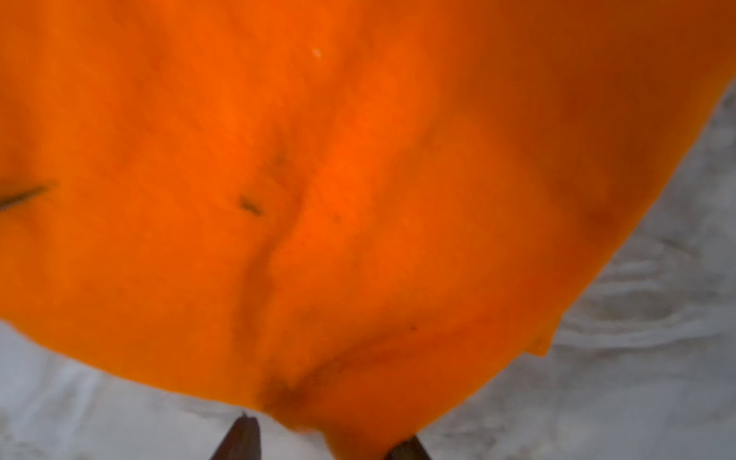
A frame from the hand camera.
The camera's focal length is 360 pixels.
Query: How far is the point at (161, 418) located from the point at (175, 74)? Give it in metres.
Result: 0.090
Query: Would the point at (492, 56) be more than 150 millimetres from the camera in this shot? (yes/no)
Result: no
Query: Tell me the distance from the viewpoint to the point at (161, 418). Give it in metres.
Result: 0.099
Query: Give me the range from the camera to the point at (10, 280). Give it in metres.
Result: 0.070
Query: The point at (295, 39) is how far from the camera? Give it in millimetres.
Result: 68
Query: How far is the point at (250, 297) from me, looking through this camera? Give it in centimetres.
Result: 8.3
